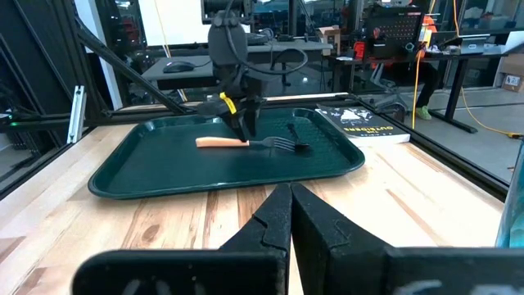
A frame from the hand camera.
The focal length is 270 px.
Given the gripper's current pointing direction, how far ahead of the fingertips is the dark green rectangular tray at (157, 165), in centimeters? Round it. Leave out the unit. 36
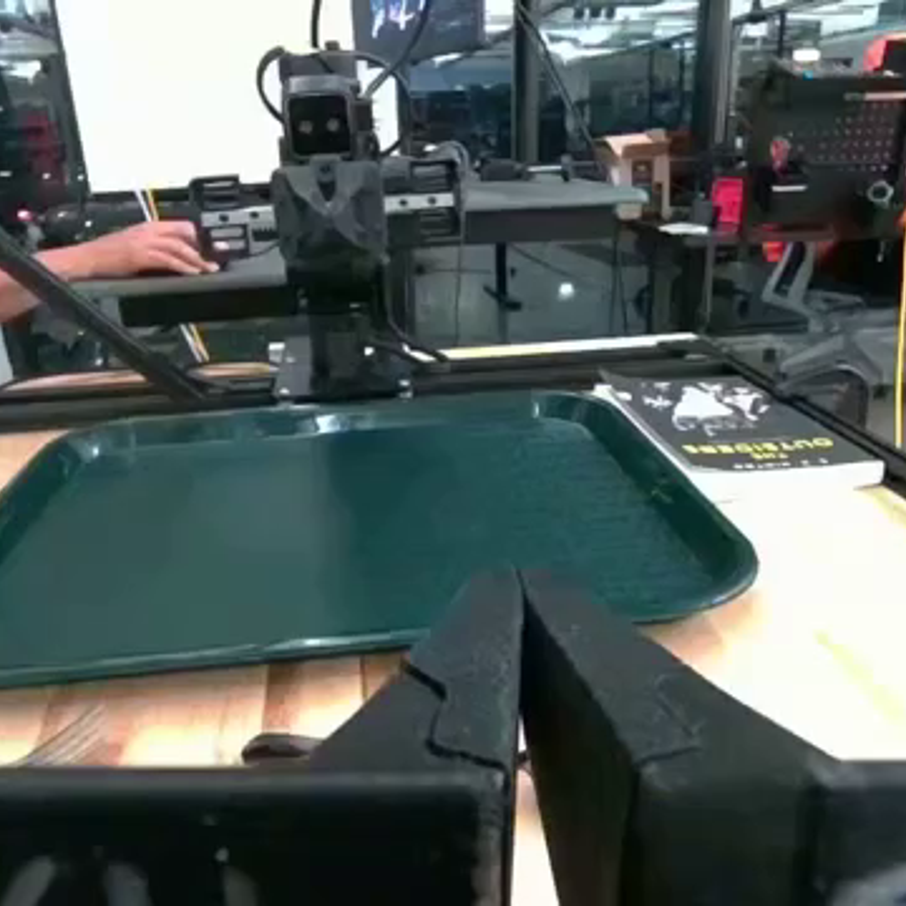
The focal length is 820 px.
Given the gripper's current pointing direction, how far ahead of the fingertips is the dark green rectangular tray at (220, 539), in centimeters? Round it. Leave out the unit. 37
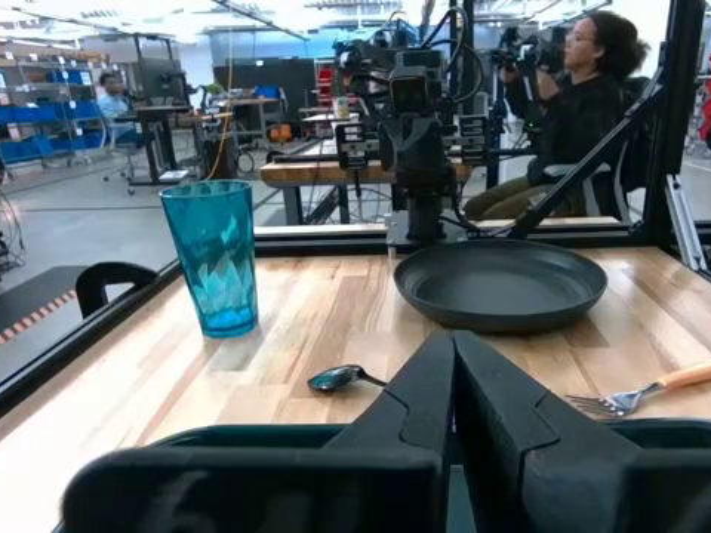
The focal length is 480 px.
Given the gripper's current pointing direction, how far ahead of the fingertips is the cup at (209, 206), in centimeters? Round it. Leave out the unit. 37
